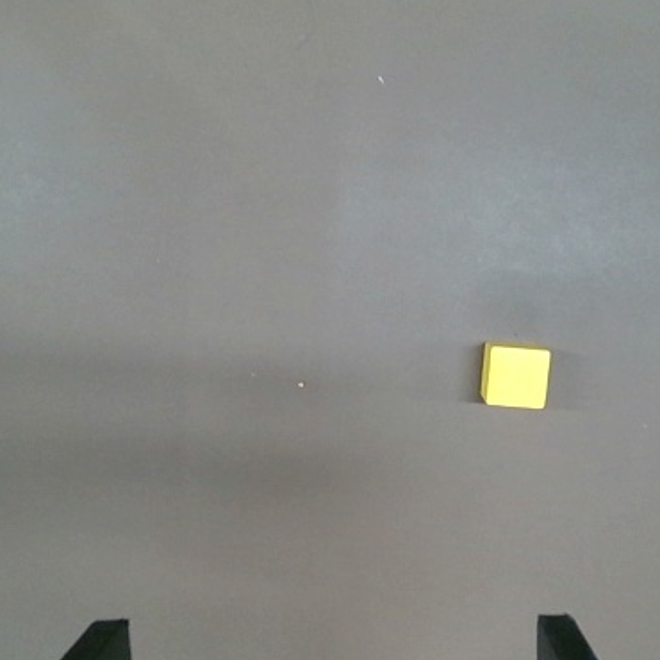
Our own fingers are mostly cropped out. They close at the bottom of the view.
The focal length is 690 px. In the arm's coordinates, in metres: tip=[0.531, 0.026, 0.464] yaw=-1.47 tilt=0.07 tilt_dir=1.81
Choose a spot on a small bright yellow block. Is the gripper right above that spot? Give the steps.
Small bright yellow block: pixel (516, 371)
Spot straight below the gripper: (399, 380)
Offset right in the picture ~ 0.098 m
Offset up in the picture ~ 0.012 m
Picture right, in the arm's axes = (cos(yaw), sin(yaw)) = (cos(-1.47), sin(-1.47)) = (0.101, -0.995)
Picture up, in the arm's axes = (-sin(yaw), cos(yaw)) = (0.995, 0.101)
Move = offset right * picture right + offset up * picture up = 0.098 * (0.101, -0.995) + 0.012 * (0.995, 0.101) = (0.022, -0.096) m
New position = tip + move = (0.531, 0.026) + (0.022, -0.096) = (0.553, -0.070) m
Distance to move = sqrt(0.022**2 + (-0.096)**2) = 0.098 m
Lined up (within 0.02 m)? 0.098 >= 0.02, so no
